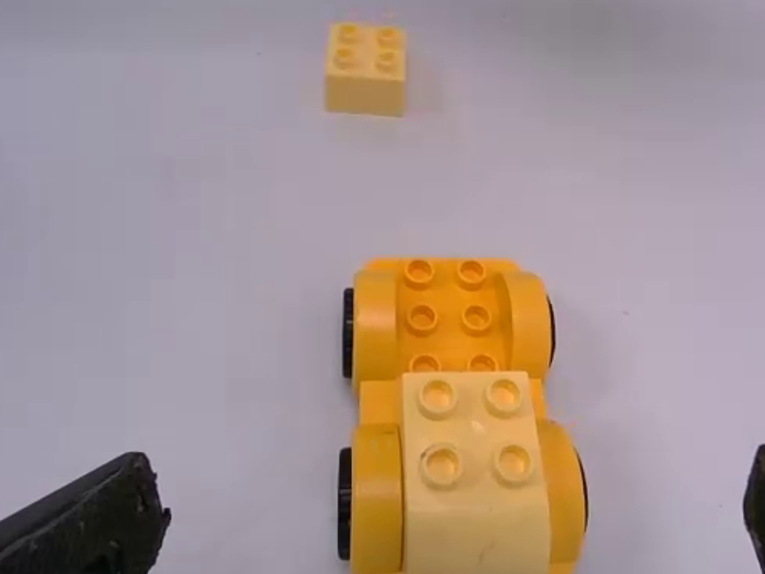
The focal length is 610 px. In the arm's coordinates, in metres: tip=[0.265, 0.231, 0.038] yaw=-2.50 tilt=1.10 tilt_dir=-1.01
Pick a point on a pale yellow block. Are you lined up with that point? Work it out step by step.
Pale yellow block: pixel (475, 503)
Spot straight below the gripper: (425, 544)
Offset right in the image ≈ 0.011 m
Offset up in the image ≈ 0.008 m
Image right, in the arm's axes = (cos(yaw), sin(yaw)) = (cos(-2.50), sin(-2.50)) = (-0.801, -0.598)
Image up, in the arm's axes = (-sin(yaw), cos(yaw)) = (0.598, -0.801)
Move = offset right * image right + offset up * image up = 0.011 * (-0.801, -0.598) + 0.008 * (0.598, -0.801) = (-0.004, -0.013) m
New position = tip + move = (0.265, 0.231) + (-0.004, -0.013) = (0.261, 0.218) m
Distance to move = sqrt((-0.004)^2 + (-0.013)^2) = 0.014 m
Lined up (within 0.02 m)? 0.014 < 0.02, so yes
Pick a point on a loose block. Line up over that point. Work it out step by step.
Loose block: pixel (364, 71)
Spot straight below the gripper: (425, 544)
Offset right in the image ≈ -0.026 m
Offset up in the image ≈ 0.177 m
Image right, in the arm's axes = (cos(yaw), sin(yaw)) = (cos(-2.50), sin(-2.50)) = (-0.801, -0.598)
Image up, in the arm's axes = (-sin(yaw), cos(yaw)) = (0.598, -0.801)
Move = offset right * image right + offset up * image up = -0.026 * (-0.801, -0.598) + 0.177 * (0.598, -0.801) = (0.127, -0.126) m
New position = tip + move = (0.265, 0.231) + (0.127, -0.126) = (0.392, 0.105) m
Distance to move = sqrt(0.127^2 + (-0.126)^2) = 0.179 m
Lined up already (within 0.02 m)? 0.179 >= 0.02, so no
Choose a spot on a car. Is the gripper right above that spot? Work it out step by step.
Car: pixel (449, 318)
Spot straight below the gripper: (425, 544)
Offset right in the image ≈ 0.008 m
Offset up in the image ≈ 0.065 m
Image right, in the arm's axes = (cos(yaw), sin(yaw)) = (cos(-2.50), sin(-2.50)) = (-0.801, -0.598)
Image up, in the arm's axes = (-sin(yaw), cos(yaw)) = (0.598, -0.801)
Move = offset right * image right + offset up * image up = 0.008 * (-0.801, -0.598) + 0.065 * (0.598, -0.801) = (0.032, -0.057) m
New position = tip + move = (0.265, 0.231) + (0.032, -0.057) = (0.297, 0.174) m
Distance to move = sqrt(0.032^2 + (-0.057)^2) = 0.065 m
Lined up (within 0.02 m)? 0.065 >= 0.02, so no
